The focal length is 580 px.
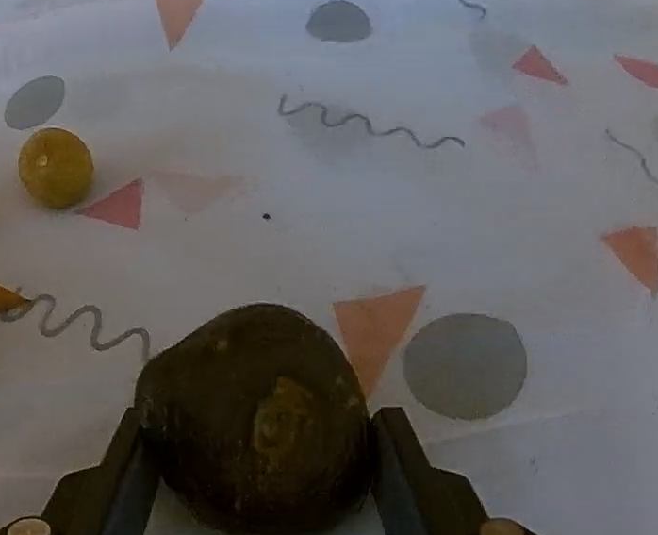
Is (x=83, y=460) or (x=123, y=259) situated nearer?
(x=83, y=460)

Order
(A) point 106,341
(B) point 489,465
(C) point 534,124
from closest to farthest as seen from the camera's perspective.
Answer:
(B) point 489,465
(A) point 106,341
(C) point 534,124

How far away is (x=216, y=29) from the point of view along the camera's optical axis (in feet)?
0.780

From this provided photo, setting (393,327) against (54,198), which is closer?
(393,327)

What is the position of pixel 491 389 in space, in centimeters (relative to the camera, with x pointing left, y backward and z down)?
(-3.9, -13.4, 2.9)

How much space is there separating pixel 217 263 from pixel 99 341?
4.0 centimetres

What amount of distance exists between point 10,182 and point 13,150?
2.1cm

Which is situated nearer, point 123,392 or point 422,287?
point 123,392

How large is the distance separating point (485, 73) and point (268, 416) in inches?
7.11

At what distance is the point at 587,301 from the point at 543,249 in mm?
22

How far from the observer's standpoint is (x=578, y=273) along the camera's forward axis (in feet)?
0.517

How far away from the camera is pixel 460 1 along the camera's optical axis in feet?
0.810

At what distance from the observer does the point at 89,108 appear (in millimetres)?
214

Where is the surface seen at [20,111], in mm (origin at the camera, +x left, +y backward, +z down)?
(130, -216, -67)

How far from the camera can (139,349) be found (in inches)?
5.60

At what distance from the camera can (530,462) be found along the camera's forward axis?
0.395 ft

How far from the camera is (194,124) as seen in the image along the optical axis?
20.6cm

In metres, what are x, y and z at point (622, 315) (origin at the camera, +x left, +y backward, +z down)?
(-0.082, -0.146, 0.013)

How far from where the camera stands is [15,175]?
7.55 inches

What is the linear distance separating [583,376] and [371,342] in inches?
2.16

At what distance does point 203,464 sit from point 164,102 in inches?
6.26

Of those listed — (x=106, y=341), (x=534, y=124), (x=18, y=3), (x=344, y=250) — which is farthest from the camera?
(x=18, y=3)

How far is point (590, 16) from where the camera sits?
0.814 ft
